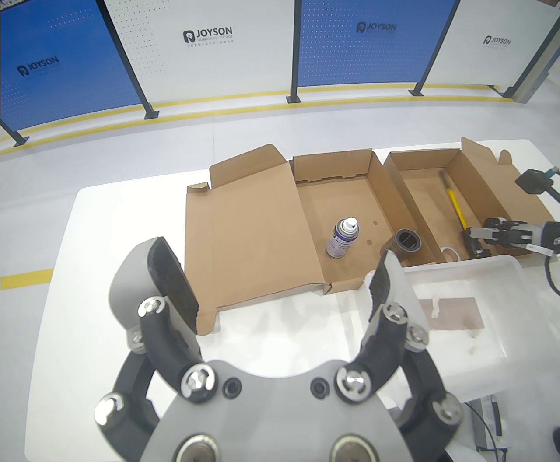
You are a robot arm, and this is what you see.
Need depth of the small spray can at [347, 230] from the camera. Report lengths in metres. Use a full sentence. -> The depth of the small spray can at [347, 230] is 0.366 m.
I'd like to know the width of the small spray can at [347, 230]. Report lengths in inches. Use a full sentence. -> Side to side, the width of the small spray can at [347, 230] is about 1.6 in.
